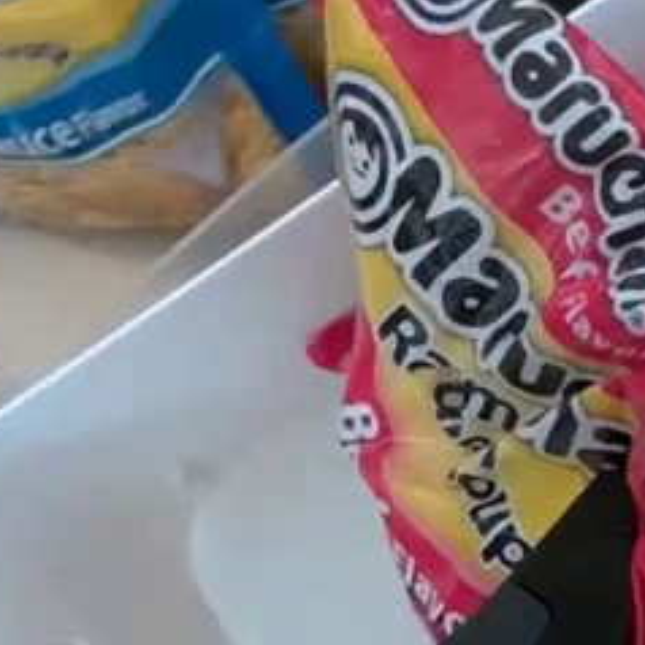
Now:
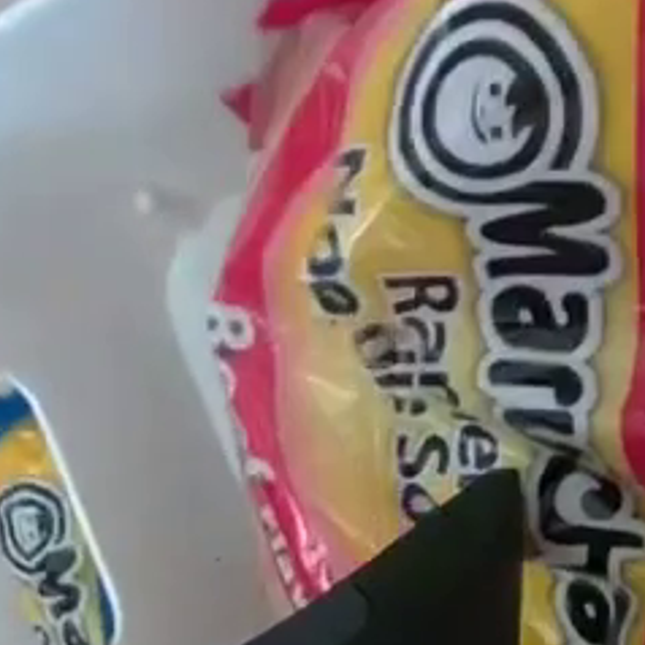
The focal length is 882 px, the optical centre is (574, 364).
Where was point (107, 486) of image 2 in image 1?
out of view
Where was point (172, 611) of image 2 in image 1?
out of view
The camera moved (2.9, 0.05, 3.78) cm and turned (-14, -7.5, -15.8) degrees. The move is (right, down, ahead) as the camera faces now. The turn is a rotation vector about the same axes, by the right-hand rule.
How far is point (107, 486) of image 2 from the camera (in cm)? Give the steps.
Match in image 1: out of view, so can't triangulate
Estimated depth ≈ 18.0 cm
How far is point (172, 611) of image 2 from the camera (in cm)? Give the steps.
Match in image 1: out of view, so can't triangulate
Estimated depth ≈ 17.9 cm
